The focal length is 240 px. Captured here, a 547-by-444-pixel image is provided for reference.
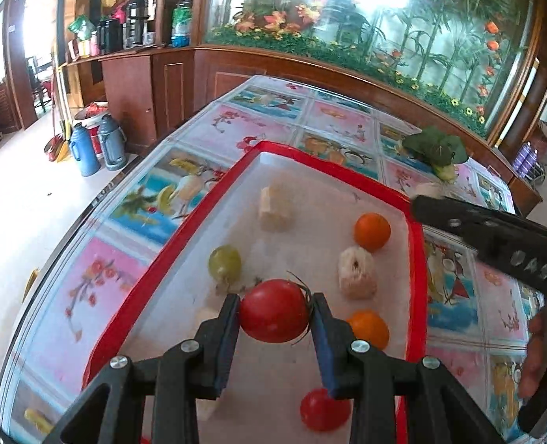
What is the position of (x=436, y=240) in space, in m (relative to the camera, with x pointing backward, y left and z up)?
(-0.256, -0.206, -0.020)

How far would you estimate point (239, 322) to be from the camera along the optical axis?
0.339 feet

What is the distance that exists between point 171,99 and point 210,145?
47.11 inches

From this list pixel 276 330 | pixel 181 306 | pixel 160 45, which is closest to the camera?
pixel 276 330

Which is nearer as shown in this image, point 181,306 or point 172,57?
point 181,306

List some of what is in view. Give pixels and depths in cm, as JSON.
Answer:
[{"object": "red tomato", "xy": [274, 310], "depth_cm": 9.9}, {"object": "red-rimmed tray", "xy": [418, 266], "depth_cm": 19.3}]

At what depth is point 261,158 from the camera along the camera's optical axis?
278 millimetres

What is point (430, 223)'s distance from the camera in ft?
0.431

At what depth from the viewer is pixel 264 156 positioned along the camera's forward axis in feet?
0.910

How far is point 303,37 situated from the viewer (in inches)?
37.45

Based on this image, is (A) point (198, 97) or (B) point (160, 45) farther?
(A) point (198, 97)

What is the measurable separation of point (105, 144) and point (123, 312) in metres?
1.479

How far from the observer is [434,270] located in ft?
0.736

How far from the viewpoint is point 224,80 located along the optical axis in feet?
3.742

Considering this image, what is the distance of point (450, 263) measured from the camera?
0.235m

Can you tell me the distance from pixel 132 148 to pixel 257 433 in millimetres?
1707

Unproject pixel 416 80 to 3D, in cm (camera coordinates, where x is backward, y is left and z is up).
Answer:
(-94.5, -74.3, 75.7)

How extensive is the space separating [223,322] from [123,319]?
0.087 meters
